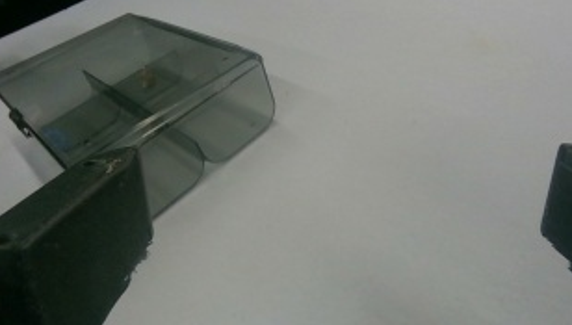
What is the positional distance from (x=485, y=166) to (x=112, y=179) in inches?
7.11

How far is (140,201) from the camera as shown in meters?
0.084

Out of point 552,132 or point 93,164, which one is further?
point 552,132

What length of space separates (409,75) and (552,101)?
0.295 ft

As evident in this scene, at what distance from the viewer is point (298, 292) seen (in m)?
0.177

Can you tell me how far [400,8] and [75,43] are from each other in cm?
27.4

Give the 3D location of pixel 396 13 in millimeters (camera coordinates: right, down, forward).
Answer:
(96, -129, 342)

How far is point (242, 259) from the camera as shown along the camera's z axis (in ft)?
0.651

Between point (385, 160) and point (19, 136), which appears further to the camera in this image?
point (19, 136)

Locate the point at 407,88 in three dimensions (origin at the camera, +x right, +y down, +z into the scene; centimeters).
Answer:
(8.1, -4.9, 26.3)

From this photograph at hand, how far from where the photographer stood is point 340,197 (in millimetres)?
211

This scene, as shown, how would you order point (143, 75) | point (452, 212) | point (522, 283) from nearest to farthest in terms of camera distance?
1. point (522, 283)
2. point (452, 212)
3. point (143, 75)

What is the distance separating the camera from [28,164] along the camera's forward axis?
312 mm

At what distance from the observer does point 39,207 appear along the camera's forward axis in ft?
0.221

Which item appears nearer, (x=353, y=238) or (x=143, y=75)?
(x=353, y=238)

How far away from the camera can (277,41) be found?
1.176 ft

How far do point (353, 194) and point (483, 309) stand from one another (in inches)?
3.27

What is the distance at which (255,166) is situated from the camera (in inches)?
9.75

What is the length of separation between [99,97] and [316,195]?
230mm

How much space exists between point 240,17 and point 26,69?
0.195 metres

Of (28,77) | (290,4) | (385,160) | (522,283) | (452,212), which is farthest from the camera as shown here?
(290,4)

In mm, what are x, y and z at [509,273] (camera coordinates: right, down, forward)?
(90, 45, 155)

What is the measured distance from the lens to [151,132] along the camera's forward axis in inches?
8.59
